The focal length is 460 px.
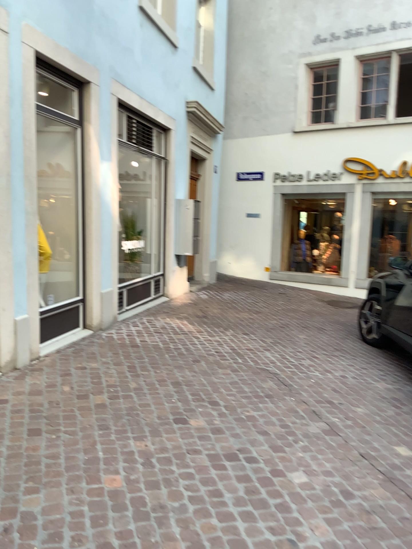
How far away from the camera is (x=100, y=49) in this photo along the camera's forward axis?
189 inches

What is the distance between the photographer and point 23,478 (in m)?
2.29

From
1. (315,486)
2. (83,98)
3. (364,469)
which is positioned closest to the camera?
(315,486)

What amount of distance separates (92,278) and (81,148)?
4.56 ft

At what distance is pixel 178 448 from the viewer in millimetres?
2711

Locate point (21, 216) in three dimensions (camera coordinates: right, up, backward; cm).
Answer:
(-151, 46, -370)

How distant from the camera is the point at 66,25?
165 inches

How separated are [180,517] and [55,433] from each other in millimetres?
1034

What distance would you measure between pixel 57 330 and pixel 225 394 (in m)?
1.84

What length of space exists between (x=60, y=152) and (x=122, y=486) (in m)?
3.43

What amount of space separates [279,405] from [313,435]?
0.49 m

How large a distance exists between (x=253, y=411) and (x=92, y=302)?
2.35 metres

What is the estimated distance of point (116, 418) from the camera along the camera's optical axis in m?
3.01

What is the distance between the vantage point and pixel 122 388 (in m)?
3.51

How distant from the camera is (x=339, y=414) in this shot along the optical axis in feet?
11.6

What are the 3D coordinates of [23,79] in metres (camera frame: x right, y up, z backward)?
(-1.45, 1.53, -3.60)

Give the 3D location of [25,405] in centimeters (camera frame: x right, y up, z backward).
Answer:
(-124, -90, -311)

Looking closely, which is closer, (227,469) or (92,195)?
(227,469)

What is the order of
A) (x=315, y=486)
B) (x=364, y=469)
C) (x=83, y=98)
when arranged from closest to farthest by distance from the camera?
(x=315, y=486) → (x=364, y=469) → (x=83, y=98)

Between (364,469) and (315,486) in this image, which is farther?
(364,469)

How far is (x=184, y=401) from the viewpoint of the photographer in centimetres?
341

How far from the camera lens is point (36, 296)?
154 inches
